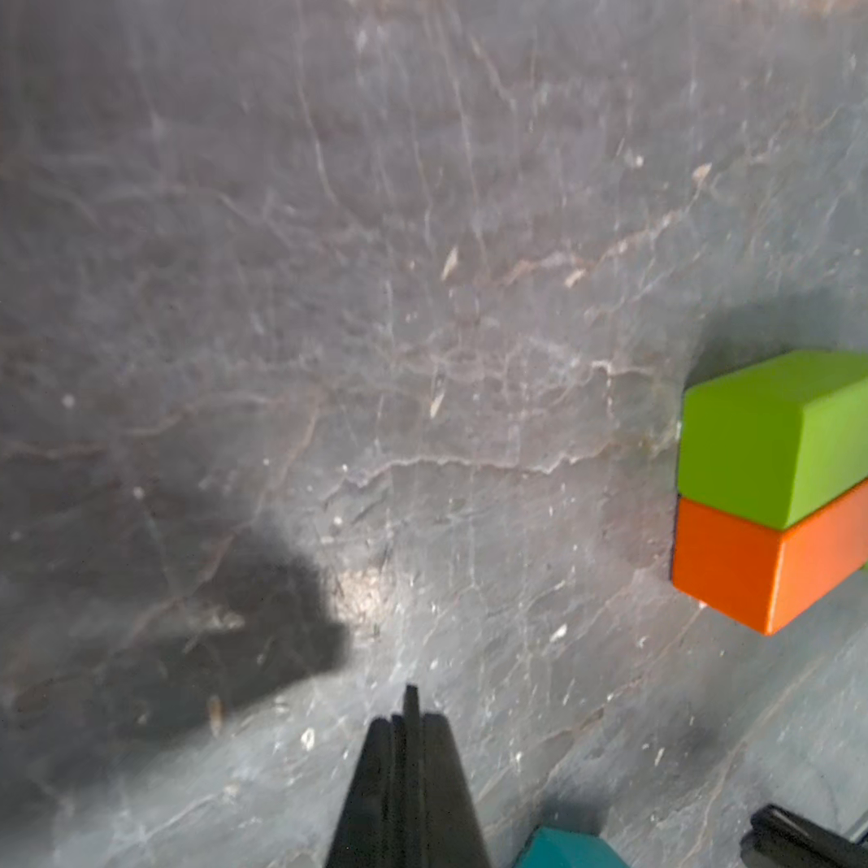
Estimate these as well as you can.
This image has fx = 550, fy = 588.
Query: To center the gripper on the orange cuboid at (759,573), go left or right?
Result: right
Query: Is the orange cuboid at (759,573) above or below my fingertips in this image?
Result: above
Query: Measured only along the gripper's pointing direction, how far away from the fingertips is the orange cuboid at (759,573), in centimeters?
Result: 5.2 centimeters
